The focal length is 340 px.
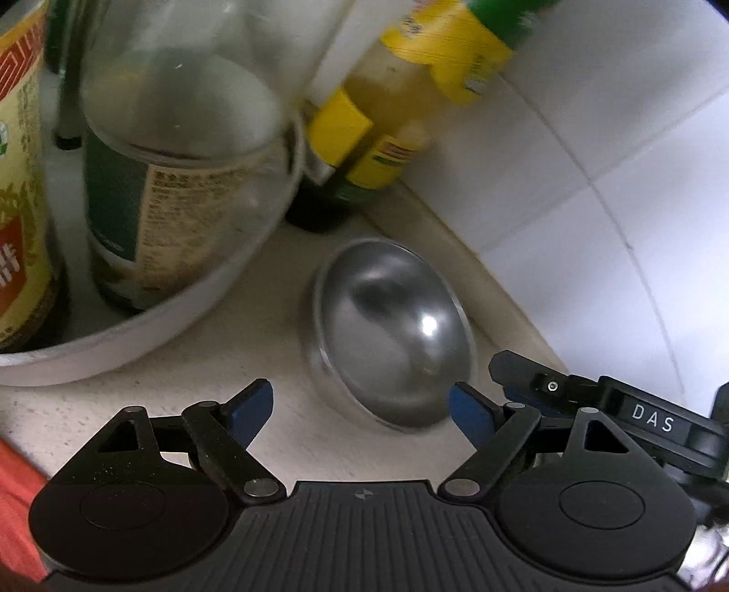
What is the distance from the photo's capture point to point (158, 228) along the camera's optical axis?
76 millimetres

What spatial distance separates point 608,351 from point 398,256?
265mm

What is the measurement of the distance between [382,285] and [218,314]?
96 mm

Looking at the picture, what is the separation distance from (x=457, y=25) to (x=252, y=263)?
17.4 centimetres

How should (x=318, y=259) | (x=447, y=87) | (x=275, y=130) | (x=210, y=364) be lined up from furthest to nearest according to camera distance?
(x=318, y=259) → (x=210, y=364) → (x=447, y=87) → (x=275, y=130)

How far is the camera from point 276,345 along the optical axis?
0.188 m

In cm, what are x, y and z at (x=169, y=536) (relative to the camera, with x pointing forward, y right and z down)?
(4.1, -3.3, 3.9)

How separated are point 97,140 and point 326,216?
0.586 ft

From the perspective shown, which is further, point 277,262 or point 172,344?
point 277,262

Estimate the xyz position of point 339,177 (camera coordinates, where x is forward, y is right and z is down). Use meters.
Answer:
(0.190, -0.015, -0.076)

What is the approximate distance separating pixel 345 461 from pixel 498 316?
198mm

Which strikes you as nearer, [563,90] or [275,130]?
[275,130]

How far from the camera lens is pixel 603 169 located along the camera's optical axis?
0.614ft

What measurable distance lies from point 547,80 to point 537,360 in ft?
0.871

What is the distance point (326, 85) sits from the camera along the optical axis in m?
0.216

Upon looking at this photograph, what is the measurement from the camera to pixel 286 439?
16.9 cm

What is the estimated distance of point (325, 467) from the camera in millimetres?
174

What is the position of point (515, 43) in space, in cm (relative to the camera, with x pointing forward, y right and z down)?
(11.7, 7.4, -13.0)

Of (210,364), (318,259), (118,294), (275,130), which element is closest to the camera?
(275,130)

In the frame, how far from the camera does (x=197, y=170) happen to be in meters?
0.065

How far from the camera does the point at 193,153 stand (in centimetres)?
6.2

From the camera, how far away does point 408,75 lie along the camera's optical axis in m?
0.134

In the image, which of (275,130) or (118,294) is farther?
(118,294)
